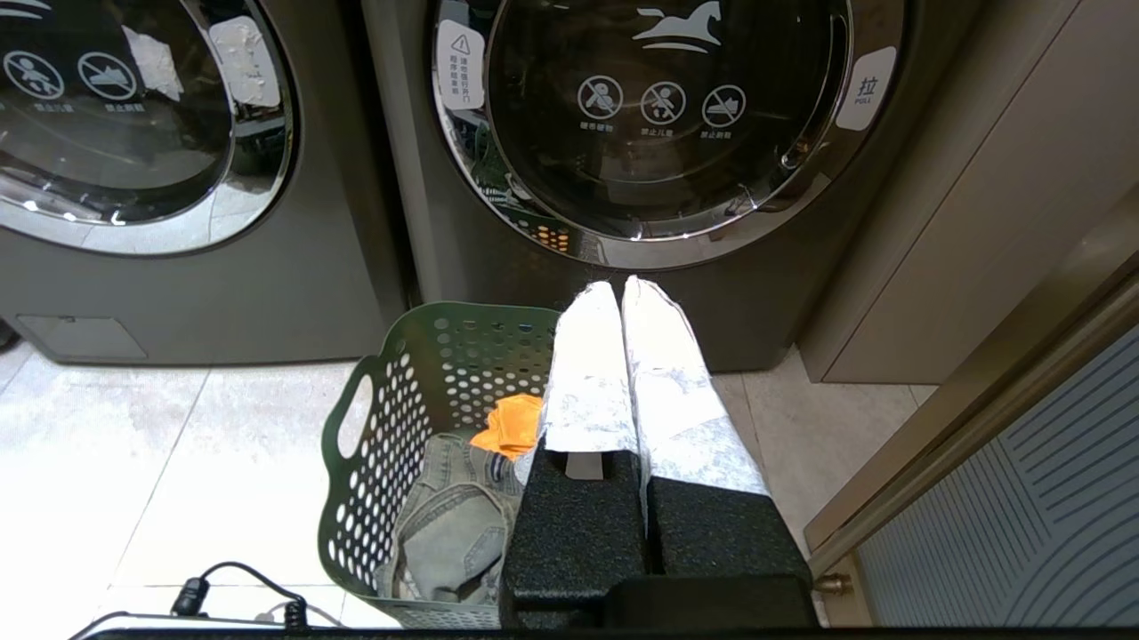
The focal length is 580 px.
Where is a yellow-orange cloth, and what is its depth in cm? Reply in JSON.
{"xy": [512, 423], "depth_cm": 86.2}
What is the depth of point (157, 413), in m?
0.98
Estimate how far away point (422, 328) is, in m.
0.79
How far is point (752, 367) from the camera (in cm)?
109.7
